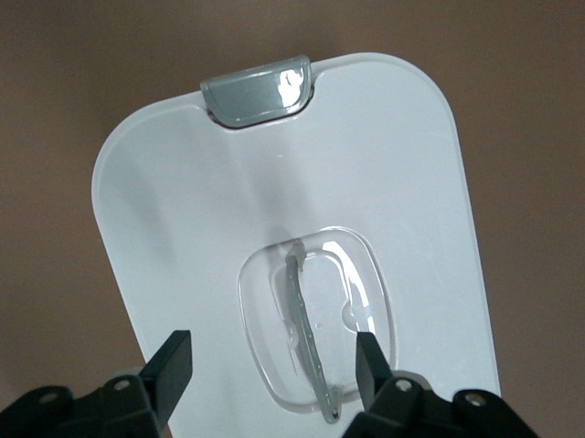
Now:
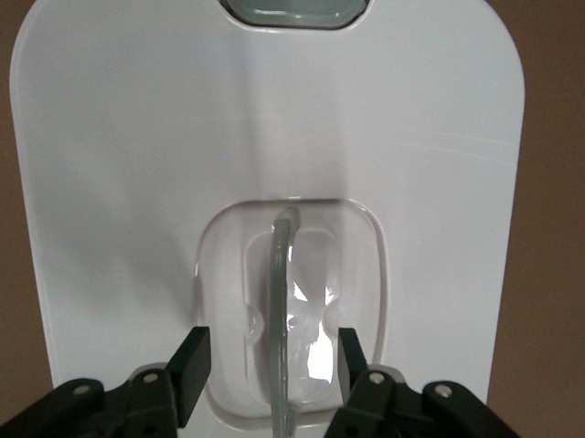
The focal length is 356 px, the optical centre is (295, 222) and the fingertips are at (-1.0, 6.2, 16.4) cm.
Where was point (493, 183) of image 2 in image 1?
[446, 193]
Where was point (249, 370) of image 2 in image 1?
[297, 368]
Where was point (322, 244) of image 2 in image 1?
[327, 263]
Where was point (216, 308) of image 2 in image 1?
[261, 327]
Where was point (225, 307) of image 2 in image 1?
[268, 325]
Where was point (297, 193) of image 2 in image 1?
[299, 233]
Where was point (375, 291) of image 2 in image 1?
[377, 289]
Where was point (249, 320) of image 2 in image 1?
[288, 331]
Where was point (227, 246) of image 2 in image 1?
[258, 281]
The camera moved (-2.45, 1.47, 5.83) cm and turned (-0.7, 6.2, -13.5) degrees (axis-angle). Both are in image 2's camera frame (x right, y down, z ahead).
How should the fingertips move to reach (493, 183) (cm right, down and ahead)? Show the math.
In image 1: (446, 193)
Lens distortion: small
Corrected for the turn = (446, 193) rotated by (0.7, -6.2, 13.5) degrees = (406, 220)
Parallax in x = 406 − 493 = -87 px
Pixels from centre = 406 − 295 = 111 px
Depth = (focal length × move right − pixels from centre × move ahead) ÷ parallax = (356 × (-2.45) − 111 × 5.83) ÷ (-87) = (-872.2 − 647.13) ÷ (-87) = -1519.33 ÷ (-87) = 17.5 cm
Right of the camera = (x − centre x) × depth ÷ focal length = (493 − 295) × 17.5 ÷ 356 = 9.7 cm
Down from the camera = (y − centre y) × depth ÷ focal length = (183 − 222) × 17.5 ÷ 356 = -1.9 cm
Offset = (right, down, depth) − fingertips = (9.7, -1.9, 17.5) − (-1.0, 6.2, 16.4) = (10.7, -8.1, 1.1) cm
Would closing now pinch that exact spot? no
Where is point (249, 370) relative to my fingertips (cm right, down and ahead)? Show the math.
In image 1: (297, 368)
Lens distortion: small
Corrected for the turn = (297, 368) rotated by (0.7, -6.2, 13.5) degrees = (225, 356)
Parallax in x = 225 − 249 = -24 px
Pixels from centre = 225 − 295 = -70 px
Depth = (focal length × move right − pixels from centre × move ahead) ÷ parallax = (356 × (-2.45) − (-70) × 5.83) ÷ (-24) = (-872.2 − (-408.1)) ÷ (-24) = -464.1 ÷ (-24) = 19.3 cm
Right of the camera = (x − centre x) × depth ÷ focal length = (249 − 295) × 19.3 ÷ 356 = -2.5 cm
Down from the camera = (y − centre y) × depth ÷ focal length = (370 − 222) × 19.3 ÷ 356 = 8.0 cm
Offset = (right, down, depth) − fingertips = (-2.5, 8.0, 19.3) − (-1.0, 6.2, 16.4) = (-1.5, 1.8, 2.9) cm
Would closing now pinch that exact spot? no
